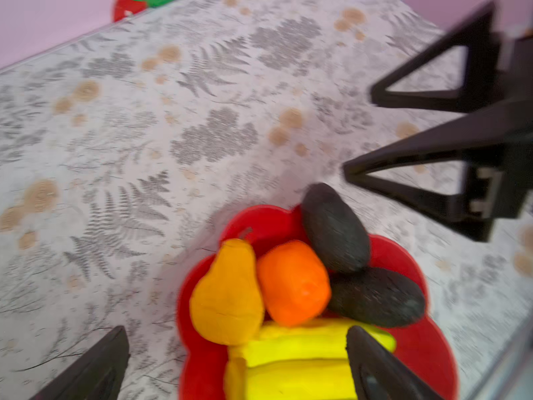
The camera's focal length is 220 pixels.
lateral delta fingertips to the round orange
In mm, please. Right: 51 mm.
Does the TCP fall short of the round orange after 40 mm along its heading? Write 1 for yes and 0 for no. 1
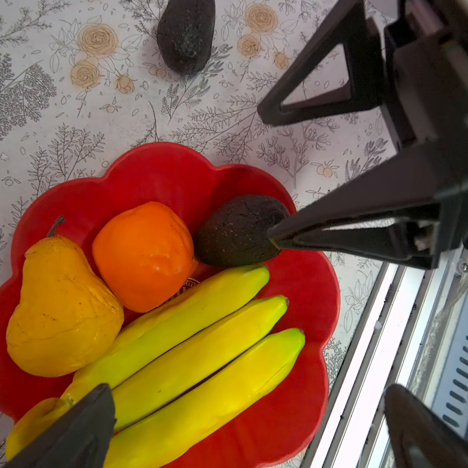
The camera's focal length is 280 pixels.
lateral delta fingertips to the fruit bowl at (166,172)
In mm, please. Left: 72 mm.
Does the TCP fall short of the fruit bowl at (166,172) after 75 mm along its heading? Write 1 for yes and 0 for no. 1
